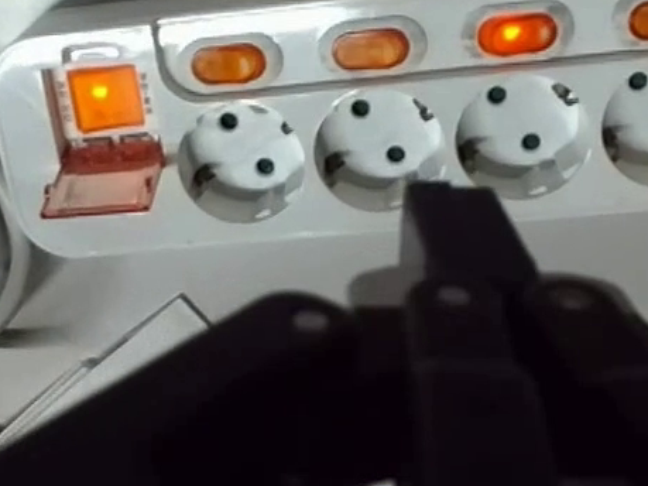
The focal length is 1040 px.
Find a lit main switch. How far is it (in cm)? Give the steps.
Position in the image: (108, 96)
Edges: (71, 103), (141, 93)
Size in pixels = √((141 - 71)² + (103 - 93)²) = 71 px
Real size ≈ 2.2 cm
Distance from the camera = focal length · real size / size in pixels = 1040 · 2.2 / 71 = 32.2 cm
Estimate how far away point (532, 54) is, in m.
0.301
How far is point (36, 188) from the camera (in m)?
0.324
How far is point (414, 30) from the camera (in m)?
0.301
